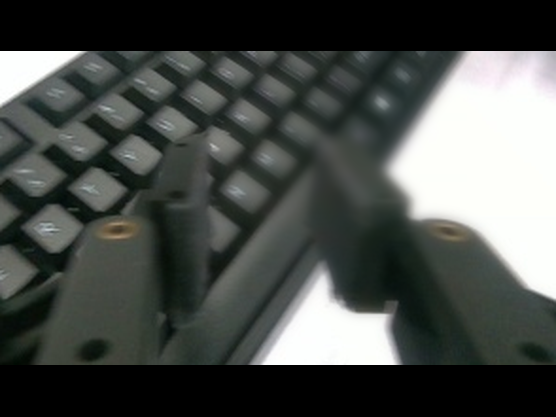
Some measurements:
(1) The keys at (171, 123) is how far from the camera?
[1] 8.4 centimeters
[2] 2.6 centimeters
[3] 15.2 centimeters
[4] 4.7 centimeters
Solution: [3]
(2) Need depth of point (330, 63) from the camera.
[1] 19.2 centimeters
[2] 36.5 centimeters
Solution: [1]
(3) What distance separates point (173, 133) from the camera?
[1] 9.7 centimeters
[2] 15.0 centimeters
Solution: [2]
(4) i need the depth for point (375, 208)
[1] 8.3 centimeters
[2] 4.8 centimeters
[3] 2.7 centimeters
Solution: [1]
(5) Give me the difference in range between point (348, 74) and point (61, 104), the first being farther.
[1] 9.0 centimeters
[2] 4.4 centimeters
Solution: [2]
